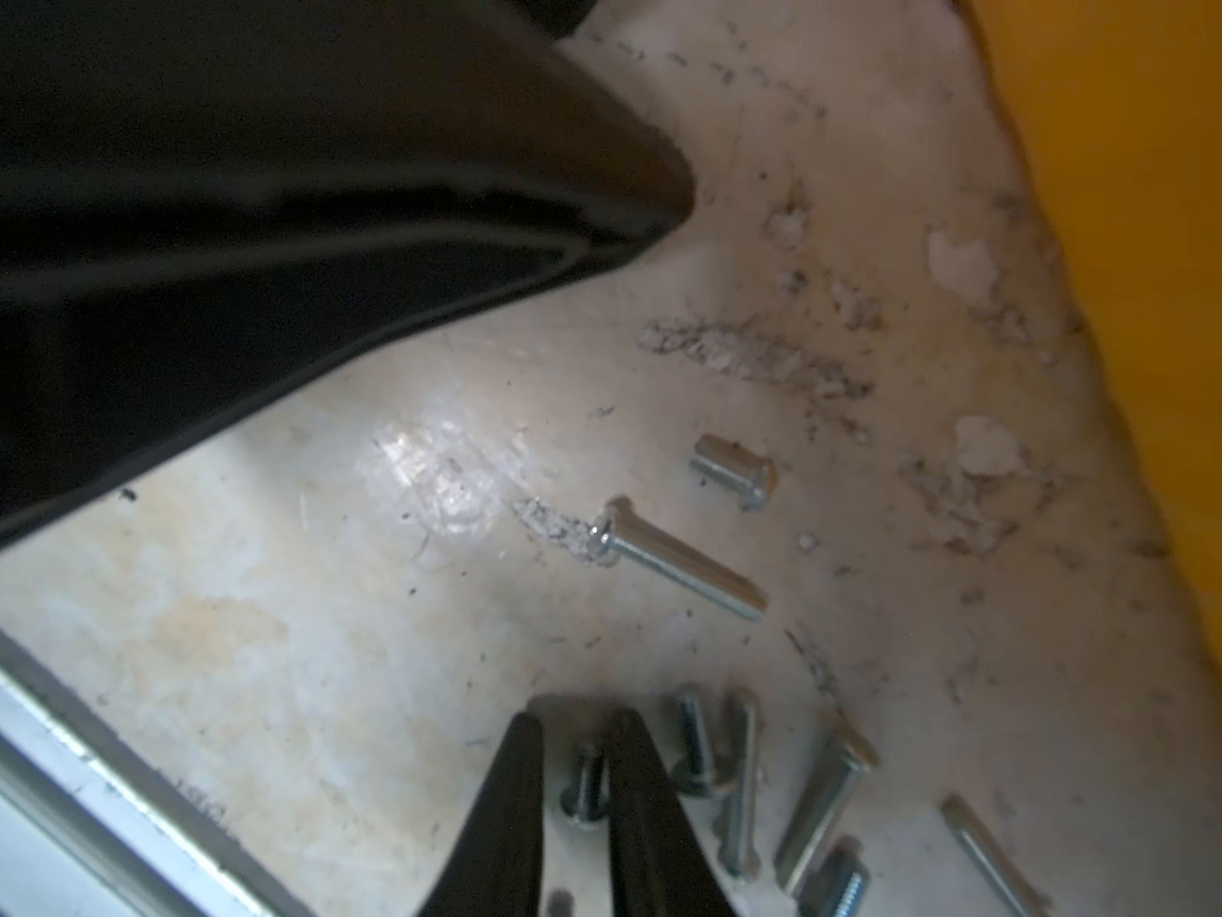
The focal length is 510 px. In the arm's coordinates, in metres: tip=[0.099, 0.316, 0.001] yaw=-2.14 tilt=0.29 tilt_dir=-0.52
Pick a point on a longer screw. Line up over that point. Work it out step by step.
Longer screw: at (848, 759)
Going straight down, the gripper lands at: (550, 746)
Offset right in the picture: about 0.053 m
Offset up in the picture: about 0.001 m
Picture right, in the arm's axes = (cos(yaw), sin(yaw)) = (cos(-2.14), sin(-2.14)) = (-0.539, -0.842)
Picture up, in the arm's axes = (-sin(yaw), cos(yaw)) = (0.842, -0.539)
Move = offset right * picture right + offset up * picture up = 0.053 * (-0.539, -0.842) + 0.001 * (0.842, -0.539) = (-0.028, -0.045) m
Target = tip + move = (0.099, 0.316) + (-0.028, -0.045) = (0.071, 0.271) m
Distance to move = sqrt((-0.028)^2 + (-0.045)^2) = 0.053 m
Lined up before moving (within 0.02 m)? 0.053 >= 0.02, so no
